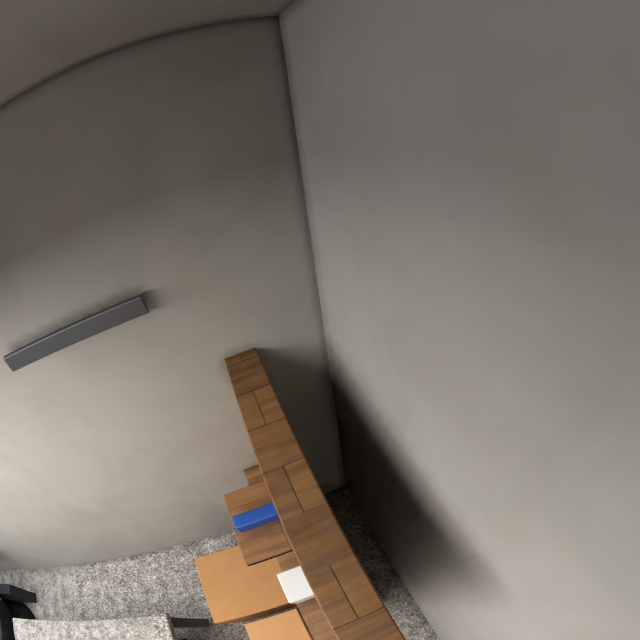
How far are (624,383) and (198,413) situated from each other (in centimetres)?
127.5

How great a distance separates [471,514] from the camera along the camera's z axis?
0.56 meters

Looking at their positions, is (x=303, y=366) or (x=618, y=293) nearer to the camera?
(x=618, y=293)

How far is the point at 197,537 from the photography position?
1.85 m

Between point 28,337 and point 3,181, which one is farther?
point 28,337

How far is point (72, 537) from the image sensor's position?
4.363 feet

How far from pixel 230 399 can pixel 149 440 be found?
411mm

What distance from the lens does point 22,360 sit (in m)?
0.68

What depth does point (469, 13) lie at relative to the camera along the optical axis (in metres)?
0.20

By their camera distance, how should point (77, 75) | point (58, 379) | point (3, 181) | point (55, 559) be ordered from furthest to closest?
point (55, 559) > point (58, 379) > point (3, 181) > point (77, 75)

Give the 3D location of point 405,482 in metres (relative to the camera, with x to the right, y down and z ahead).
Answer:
(0.273, 0.519, 0.908)

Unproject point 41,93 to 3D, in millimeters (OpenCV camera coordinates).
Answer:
(-652, -530, 406)

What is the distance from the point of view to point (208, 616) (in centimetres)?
141.2

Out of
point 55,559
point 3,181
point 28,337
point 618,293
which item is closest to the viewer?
point 618,293

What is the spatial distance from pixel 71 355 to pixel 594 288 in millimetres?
1211

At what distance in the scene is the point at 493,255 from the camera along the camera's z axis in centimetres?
33.8

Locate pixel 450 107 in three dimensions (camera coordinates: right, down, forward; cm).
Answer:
(15.3, -25.0, 29.7)

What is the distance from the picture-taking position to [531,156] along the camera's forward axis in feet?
0.77

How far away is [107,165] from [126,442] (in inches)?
41.53

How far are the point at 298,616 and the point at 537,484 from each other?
151.3cm

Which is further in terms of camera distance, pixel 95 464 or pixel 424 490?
pixel 95 464

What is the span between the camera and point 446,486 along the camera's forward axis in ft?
2.11

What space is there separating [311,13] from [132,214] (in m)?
0.63
